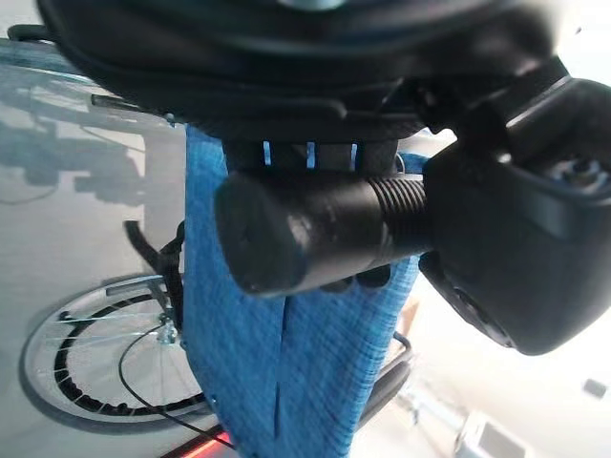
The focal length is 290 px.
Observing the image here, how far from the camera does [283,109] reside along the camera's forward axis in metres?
0.061

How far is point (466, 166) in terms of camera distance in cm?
6.7

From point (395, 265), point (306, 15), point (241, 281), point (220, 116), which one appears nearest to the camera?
point (306, 15)

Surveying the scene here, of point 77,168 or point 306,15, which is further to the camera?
point 77,168

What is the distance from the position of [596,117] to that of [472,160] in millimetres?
23

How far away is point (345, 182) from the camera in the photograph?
0.081 metres

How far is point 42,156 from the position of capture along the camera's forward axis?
60.2 centimetres

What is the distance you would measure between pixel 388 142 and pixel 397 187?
0.046 feet

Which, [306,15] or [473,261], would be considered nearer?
[306,15]

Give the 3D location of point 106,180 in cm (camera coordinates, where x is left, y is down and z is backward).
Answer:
(50.2, -13.9, -68.1)

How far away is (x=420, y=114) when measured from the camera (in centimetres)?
6.6

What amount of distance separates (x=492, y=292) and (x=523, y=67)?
1.95 inches

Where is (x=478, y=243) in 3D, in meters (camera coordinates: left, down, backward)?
(-0.039, 0.001, -0.071)

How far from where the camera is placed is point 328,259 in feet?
0.238

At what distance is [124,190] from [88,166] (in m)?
0.084

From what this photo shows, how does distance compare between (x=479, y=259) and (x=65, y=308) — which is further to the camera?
(x=65, y=308)

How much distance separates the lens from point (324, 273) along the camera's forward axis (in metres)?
0.074

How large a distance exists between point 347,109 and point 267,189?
0.026 metres

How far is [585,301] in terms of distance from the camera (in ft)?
0.199

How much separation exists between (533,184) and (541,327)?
34mm

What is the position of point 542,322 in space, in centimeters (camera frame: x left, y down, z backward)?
(-5.1, 1.9, -6.6)

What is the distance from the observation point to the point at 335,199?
7.5 centimetres

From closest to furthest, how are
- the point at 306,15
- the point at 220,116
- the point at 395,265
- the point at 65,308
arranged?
the point at 306,15, the point at 220,116, the point at 395,265, the point at 65,308
